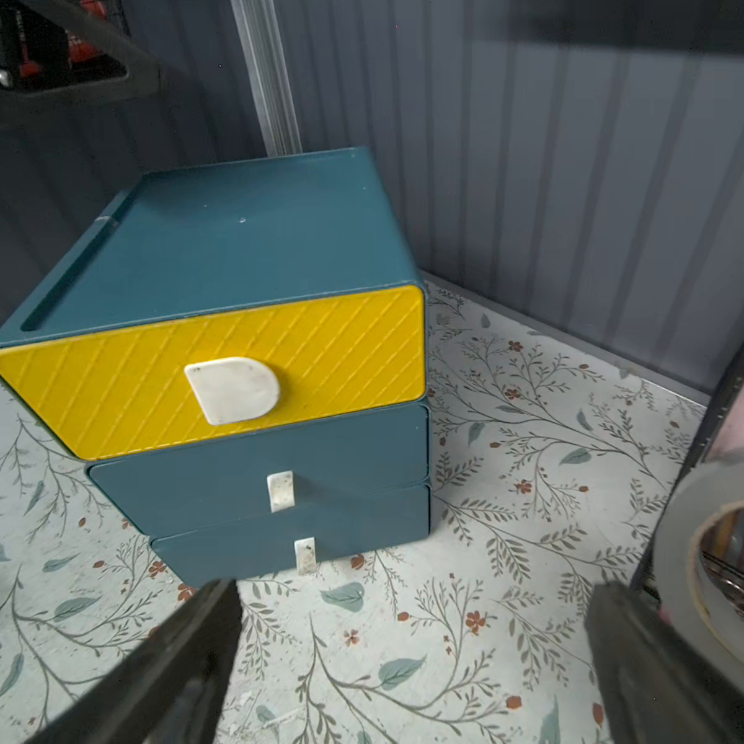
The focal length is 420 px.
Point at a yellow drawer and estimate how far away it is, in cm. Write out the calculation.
Position in the image: (103, 383)
Opposite edges: (31, 407), (423, 340)
Span in the image = sqrt((423 - 31)^2 + (407 - 340)^2) = 398 px
True span: about 18.1 cm
Distance = focal length * true span / span in the image = 420 * 18.1 / 398 = 19.1 cm
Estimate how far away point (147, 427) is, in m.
0.208
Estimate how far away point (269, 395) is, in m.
0.201
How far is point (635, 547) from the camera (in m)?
0.325
